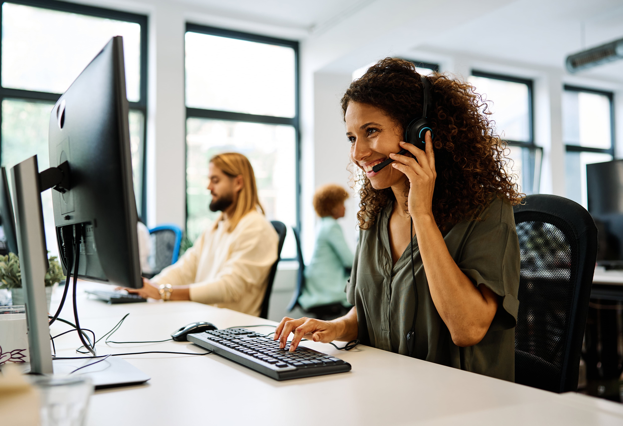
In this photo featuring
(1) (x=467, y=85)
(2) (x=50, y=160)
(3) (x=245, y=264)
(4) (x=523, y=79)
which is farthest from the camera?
(4) (x=523, y=79)

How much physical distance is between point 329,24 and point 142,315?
11.6 ft

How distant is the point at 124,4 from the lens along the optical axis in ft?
13.2

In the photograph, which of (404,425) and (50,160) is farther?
(50,160)

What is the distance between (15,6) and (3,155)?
1.15m

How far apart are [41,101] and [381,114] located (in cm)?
361

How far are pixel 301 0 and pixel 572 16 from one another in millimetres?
2507

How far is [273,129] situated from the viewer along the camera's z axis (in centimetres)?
483

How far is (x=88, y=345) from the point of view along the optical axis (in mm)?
985

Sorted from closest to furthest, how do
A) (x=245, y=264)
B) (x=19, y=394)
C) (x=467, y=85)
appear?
(x=19, y=394) → (x=467, y=85) → (x=245, y=264)

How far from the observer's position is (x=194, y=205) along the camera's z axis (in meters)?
4.44

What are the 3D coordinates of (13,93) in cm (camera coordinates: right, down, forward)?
(-229, -92, 381)

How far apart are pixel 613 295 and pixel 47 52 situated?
422 cm

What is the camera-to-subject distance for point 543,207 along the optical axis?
1147 millimetres

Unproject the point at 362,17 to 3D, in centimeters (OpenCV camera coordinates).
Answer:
(41, -158, 400)

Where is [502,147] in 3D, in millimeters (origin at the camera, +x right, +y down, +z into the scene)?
(483, -167, 1255)

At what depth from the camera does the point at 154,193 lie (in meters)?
4.11

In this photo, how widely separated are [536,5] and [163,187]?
11.6 feet

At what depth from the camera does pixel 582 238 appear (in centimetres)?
102

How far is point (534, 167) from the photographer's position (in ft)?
19.6

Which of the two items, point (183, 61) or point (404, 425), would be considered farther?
point (183, 61)

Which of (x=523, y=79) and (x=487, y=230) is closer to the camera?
(x=487, y=230)

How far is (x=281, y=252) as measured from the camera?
6.97ft
